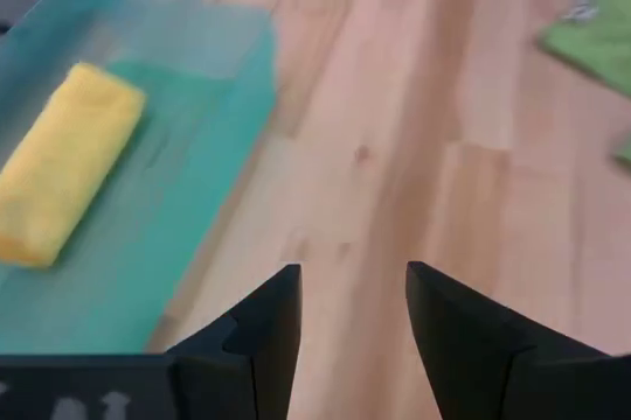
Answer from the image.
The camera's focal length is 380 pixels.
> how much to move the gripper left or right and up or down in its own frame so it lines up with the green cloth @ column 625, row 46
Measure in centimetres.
right 24.3 cm, up 8.0 cm
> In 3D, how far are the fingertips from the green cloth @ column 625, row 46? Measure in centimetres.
around 35.1 cm
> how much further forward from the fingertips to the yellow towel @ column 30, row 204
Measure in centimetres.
around 12.1 cm
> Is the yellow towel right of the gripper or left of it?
left
